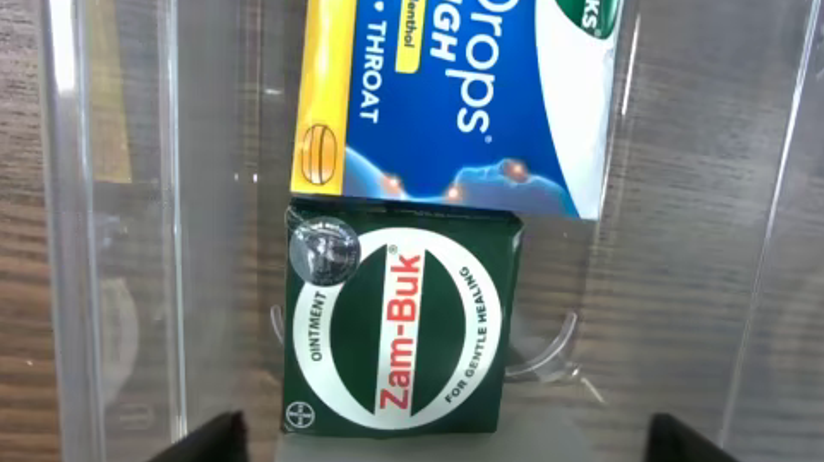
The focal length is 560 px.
To set a cup down right next to the container seen at (725, 307), which side of the image should it go on, left or right?
right

Turning the photo upside down by spinning it 180 degrees, on which side would the container seen at (725, 307) appear, right or left?
left

